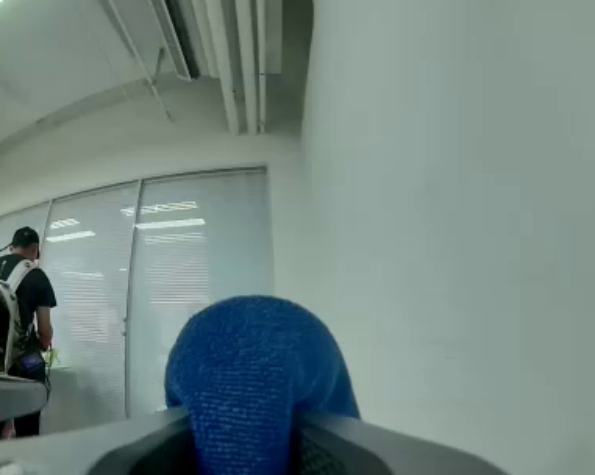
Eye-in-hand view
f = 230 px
Who's farther from the camera here, the blue textured fabric cloth near (x=250, y=353) or the surface at (x=125, y=205)? Don't guess: give "none" if it isn't shown.

the surface at (x=125, y=205)

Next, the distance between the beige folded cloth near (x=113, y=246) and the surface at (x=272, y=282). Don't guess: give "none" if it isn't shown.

none

Which is the more distant of the surface at (x=344, y=282) and the surface at (x=328, y=225)?

the surface at (x=328, y=225)

